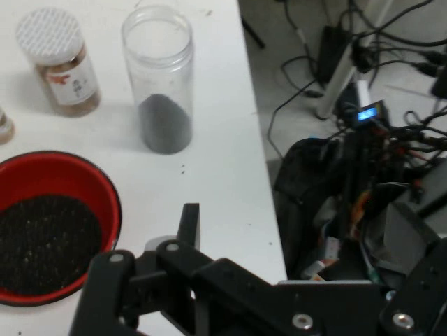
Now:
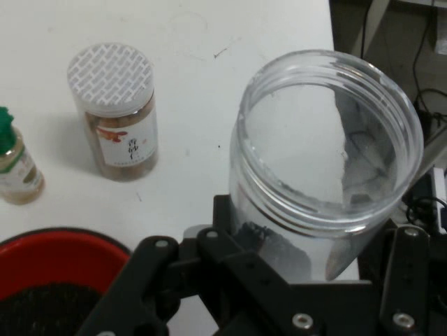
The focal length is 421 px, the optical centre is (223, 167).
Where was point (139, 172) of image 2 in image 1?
[87, 108]
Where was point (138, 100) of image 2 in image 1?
[73, 49]
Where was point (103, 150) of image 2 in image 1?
[55, 93]
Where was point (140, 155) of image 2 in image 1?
[84, 93]
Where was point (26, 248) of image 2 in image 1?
[11, 170]
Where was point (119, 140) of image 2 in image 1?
[65, 82]
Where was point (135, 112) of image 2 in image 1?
[73, 58]
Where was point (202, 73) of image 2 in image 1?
[127, 22]
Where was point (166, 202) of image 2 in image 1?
[113, 128]
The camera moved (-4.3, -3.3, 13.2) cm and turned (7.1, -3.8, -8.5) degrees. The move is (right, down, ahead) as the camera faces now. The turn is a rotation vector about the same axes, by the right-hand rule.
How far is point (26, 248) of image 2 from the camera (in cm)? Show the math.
Same point in image 1: (11, 170)
Lens distortion: small
With the camera's turn undone = (11, 170) rotated by (-7.1, 3.8, 8.5) degrees = (42, 193)
Parallax in y = 193 - 248 = -55 px
Pixels from centre = 193 - 167 = 26 px
Depth = (focal length * move down - pixels from centre * move ahead) / parallax = (421 * (-3.3) - 26 * 13.2) / (-55) = (-1389.3 - 343.2) / (-55) = -1732.5 / (-55) = 31.5 cm
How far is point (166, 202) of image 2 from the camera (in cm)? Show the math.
Same point in image 1: (113, 128)
Lens distortion: small
With the camera's turn undone = (113, 128) rotated by (-7.1, 3.8, 8.5) degrees = (146, 167)
Parallax in y = 167 - 202 = -35 px
Pixels from centre = 167 - 167 = 0 px
Depth = (focal length * move down - pixels from centre * move ahead) / parallax = (421 * (-3.3) - 0 * 13.2) / (-35) = (-1389.3 - 0) / (-35) = -1389.3 / (-35) = 39.7 cm
